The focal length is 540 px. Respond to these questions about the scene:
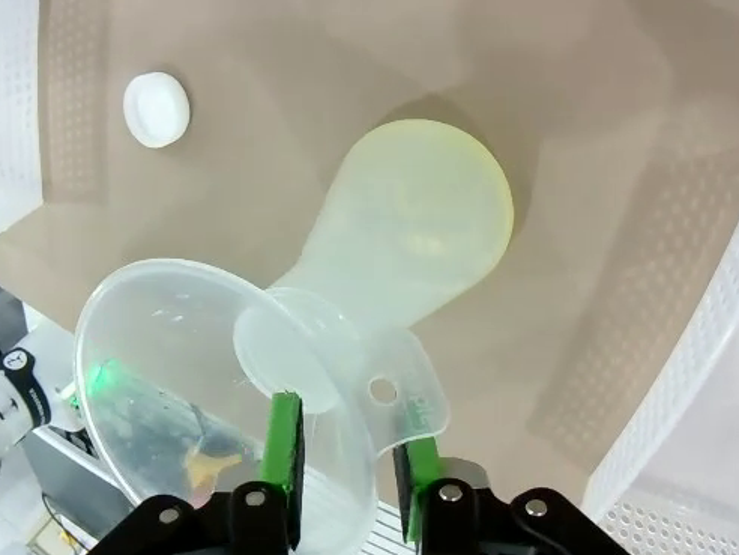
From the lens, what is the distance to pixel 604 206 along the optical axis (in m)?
0.280

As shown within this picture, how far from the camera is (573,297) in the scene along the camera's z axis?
12.20 inches

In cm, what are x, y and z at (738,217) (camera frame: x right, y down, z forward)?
(20.4, -3.3, 25.1)

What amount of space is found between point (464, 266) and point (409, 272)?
0.105 feet

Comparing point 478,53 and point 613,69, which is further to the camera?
point 478,53

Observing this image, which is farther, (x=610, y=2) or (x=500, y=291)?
(x=500, y=291)

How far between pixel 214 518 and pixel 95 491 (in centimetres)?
97.3

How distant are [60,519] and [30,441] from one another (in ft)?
0.983

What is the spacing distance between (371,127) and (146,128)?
16.9cm

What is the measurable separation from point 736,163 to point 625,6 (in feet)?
0.328

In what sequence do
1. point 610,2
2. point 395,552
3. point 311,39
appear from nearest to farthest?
1. point 610,2
2. point 311,39
3. point 395,552

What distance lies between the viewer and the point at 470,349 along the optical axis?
1.155 feet

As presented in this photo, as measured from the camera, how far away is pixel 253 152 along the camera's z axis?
0.347 metres

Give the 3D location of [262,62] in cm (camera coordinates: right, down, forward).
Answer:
(-6.5, -13.4, 31.5)

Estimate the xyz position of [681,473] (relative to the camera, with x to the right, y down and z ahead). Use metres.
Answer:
(0.226, 0.137, 0.329)

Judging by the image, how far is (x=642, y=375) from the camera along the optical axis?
312mm

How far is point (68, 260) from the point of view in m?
0.476

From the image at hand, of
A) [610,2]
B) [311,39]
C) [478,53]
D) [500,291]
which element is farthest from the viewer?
[500,291]

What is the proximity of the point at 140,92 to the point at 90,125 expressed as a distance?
0.256ft

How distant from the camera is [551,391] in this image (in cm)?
34.3

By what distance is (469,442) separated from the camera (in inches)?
15.23

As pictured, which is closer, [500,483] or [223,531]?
[223,531]

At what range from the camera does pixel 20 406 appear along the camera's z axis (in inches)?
24.61
